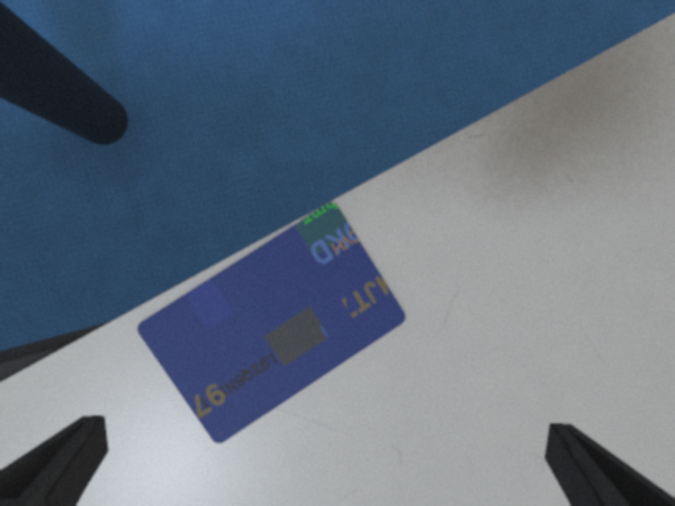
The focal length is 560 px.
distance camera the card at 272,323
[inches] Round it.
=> 8 in.
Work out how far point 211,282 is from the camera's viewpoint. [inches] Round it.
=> 8 in.
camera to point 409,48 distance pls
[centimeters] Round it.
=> 108 cm.
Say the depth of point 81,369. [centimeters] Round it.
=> 20 cm.
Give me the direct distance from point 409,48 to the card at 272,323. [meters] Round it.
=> 0.98 m.
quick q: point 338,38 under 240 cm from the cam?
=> Yes.
